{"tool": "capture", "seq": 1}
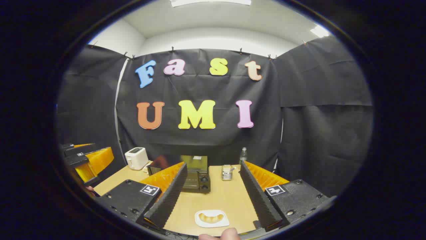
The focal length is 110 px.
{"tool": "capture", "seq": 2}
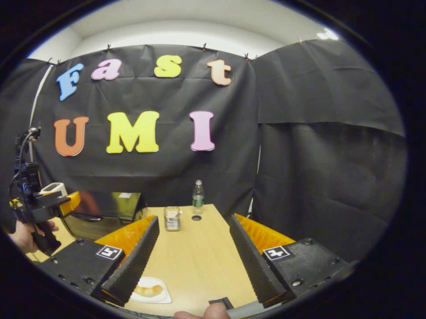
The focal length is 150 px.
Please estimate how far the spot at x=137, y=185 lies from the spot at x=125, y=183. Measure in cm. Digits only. 8.6
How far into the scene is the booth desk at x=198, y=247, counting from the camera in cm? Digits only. 46.3
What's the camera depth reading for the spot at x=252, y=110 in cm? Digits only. 105.8
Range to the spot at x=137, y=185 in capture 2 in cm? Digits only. 82.9
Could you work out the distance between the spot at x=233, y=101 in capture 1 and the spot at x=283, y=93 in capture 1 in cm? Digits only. 62.5
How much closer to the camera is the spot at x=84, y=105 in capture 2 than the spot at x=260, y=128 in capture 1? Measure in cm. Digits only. 46.6
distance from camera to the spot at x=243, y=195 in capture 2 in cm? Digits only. 111.2
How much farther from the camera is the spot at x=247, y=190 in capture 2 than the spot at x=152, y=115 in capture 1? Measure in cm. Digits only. 22.1
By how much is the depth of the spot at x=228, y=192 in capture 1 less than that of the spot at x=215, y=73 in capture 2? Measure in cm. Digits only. 43.1
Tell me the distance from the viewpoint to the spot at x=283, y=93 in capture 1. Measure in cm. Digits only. 99.7
